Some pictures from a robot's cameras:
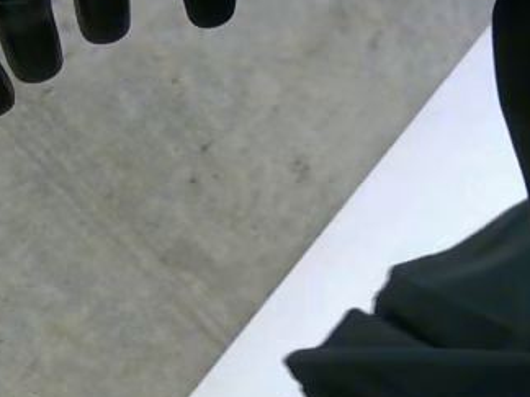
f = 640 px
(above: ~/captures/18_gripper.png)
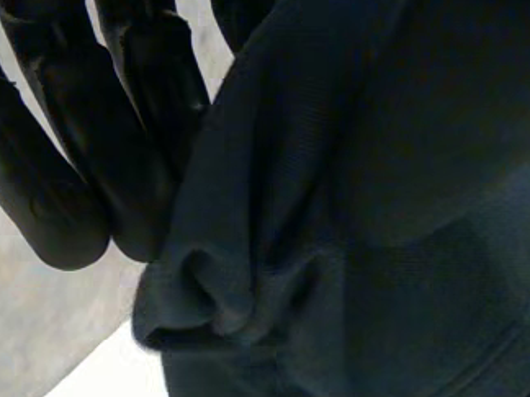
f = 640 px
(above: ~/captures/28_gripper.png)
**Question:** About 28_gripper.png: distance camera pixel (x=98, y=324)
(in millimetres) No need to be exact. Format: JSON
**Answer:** {"value_mm": 609}

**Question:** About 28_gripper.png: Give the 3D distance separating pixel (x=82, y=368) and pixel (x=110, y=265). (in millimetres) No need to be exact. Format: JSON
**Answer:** {"value_mm": 102}

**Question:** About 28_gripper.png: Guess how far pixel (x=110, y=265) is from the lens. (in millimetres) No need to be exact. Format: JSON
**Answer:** {"value_mm": 612}

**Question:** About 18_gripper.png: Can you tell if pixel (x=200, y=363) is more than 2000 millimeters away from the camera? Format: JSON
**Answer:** {"value": false}

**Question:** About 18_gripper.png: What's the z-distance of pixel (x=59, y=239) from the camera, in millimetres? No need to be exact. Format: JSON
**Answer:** {"value_mm": 612}

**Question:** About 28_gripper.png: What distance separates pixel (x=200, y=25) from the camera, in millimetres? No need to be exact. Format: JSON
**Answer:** {"value_mm": 643}

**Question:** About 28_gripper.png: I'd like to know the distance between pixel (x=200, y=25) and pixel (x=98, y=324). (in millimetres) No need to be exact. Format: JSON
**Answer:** {"value_mm": 308}

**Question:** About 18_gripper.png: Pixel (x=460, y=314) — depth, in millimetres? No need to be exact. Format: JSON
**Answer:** {"value_mm": 358}

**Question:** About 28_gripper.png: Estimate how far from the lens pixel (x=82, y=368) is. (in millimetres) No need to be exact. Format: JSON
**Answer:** {"value_mm": 588}

